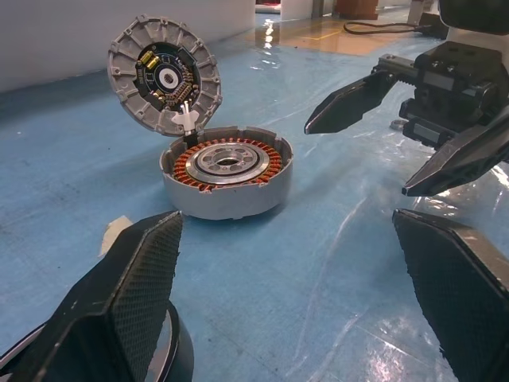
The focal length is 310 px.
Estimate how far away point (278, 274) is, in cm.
17.0
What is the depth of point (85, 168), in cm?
26.6
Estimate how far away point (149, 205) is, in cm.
22.2
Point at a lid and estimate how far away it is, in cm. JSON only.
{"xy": [161, 67], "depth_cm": 23.5}
